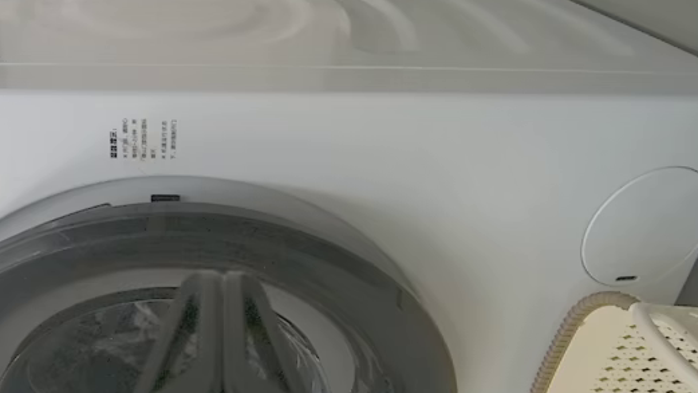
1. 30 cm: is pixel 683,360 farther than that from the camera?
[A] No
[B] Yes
B
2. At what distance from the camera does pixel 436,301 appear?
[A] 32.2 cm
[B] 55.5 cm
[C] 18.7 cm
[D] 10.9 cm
B
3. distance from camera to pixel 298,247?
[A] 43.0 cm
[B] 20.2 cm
A
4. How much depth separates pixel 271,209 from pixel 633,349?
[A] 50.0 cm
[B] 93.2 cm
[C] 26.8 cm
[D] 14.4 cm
D
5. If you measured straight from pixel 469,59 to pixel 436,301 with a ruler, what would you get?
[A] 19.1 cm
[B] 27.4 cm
A
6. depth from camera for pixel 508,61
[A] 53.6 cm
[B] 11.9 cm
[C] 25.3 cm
A
